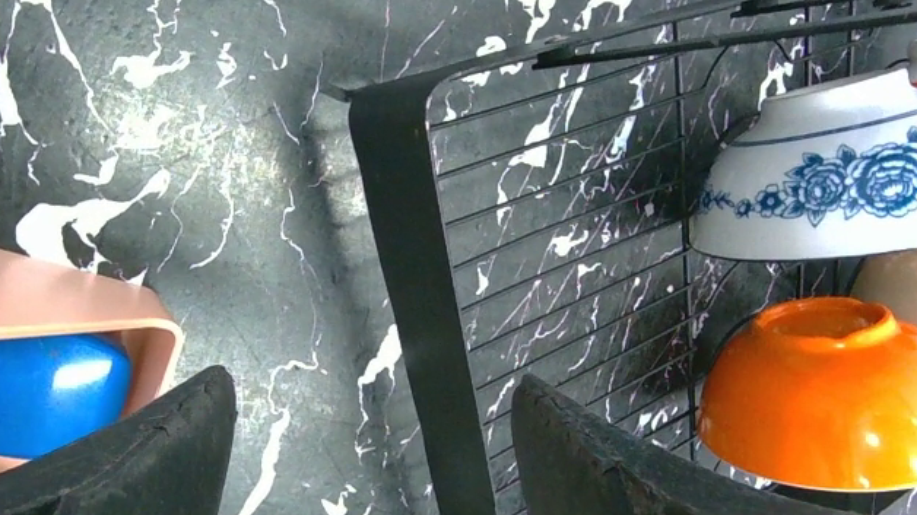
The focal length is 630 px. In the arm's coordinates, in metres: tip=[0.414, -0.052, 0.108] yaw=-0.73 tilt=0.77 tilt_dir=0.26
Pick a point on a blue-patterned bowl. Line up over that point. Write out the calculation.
Blue-patterned bowl: pixel (868, 168)
Spot straight below the gripper: (254, 298)
Gap right in the image: about 0.191 m
Gap up in the image: about 0.047 m
Image right, in the arm's axes = (cos(yaw), sin(yaw)) = (cos(-0.73), sin(-0.73)) = (0.745, -0.667)
Image up, in the arm's axes = (-sin(yaw), cos(yaw)) = (0.667, 0.745)
Move = gap right * image right + gap up * image up = 0.191 * (0.745, -0.667) + 0.047 * (0.667, 0.745) = (0.174, -0.092) m
New position = tip + move = (0.414, -0.052) + (0.174, -0.092) = (0.588, -0.144) m
Length of the move = sqrt(0.174^2 + (-0.092)^2) = 0.197 m
Already lined up (within 0.02 m)? 0.197 >= 0.02, so no
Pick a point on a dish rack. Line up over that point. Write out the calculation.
Dish rack: pixel (536, 148)
Spot straight below the gripper: (254, 298)
Gap right in the image: about 0.125 m
Gap up in the image: about 0.053 m
Image right, in the arm's axes = (cos(yaw), sin(yaw)) = (cos(-0.73), sin(-0.73)) = (0.745, -0.667)
Image up, in the arm's axes = (-sin(yaw), cos(yaw)) = (0.667, 0.745)
Move = gap right * image right + gap up * image up = 0.125 * (0.745, -0.667) + 0.053 * (0.667, 0.745) = (0.128, -0.044) m
New position = tip + move = (0.414, -0.052) + (0.128, -0.044) = (0.542, -0.096) m
Length of the move = sqrt(0.128^2 + (-0.044)^2) = 0.135 m
Already lined up (within 0.02 m)? 0.135 >= 0.02, so no
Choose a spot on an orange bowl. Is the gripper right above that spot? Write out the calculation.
Orange bowl: pixel (841, 409)
Spot straight below the gripper: (254, 298)
Gap right in the image: about 0.219 m
Gap up in the image: about -0.052 m
Image right, in the arm's axes = (cos(yaw), sin(yaw)) = (cos(-0.73), sin(-0.73)) = (0.745, -0.667)
Image up, in the arm's axes = (-sin(yaw), cos(yaw)) = (0.667, 0.745)
Move = gap right * image right + gap up * image up = 0.219 * (0.745, -0.667) + (-0.052) * (0.667, 0.745) = (0.128, -0.185) m
New position = tip + move = (0.414, -0.052) + (0.128, -0.185) = (0.542, -0.237) m
Length of the move = sqrt(0.128^2 + (-0.185)^2) = 0.225 m
Lined up (within 0.02 m)? 0.225 >= 0.02, so no
